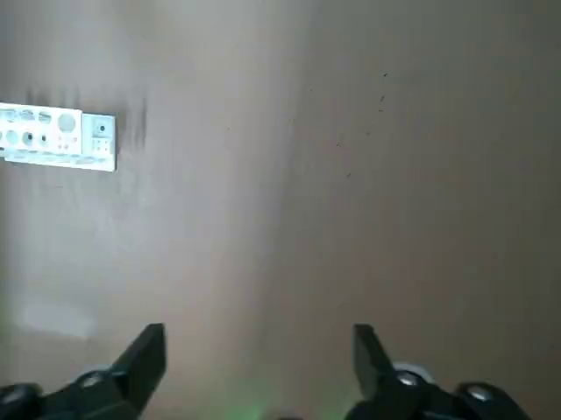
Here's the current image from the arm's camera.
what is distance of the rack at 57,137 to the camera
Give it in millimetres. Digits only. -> 535
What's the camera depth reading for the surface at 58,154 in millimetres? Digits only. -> 567
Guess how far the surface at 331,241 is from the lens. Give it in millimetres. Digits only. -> 603
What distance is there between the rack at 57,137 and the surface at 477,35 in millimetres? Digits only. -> 681
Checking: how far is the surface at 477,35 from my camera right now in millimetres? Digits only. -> 525
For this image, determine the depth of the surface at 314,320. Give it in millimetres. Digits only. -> 630
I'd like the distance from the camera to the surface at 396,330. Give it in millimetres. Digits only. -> 615
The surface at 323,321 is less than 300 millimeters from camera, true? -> no
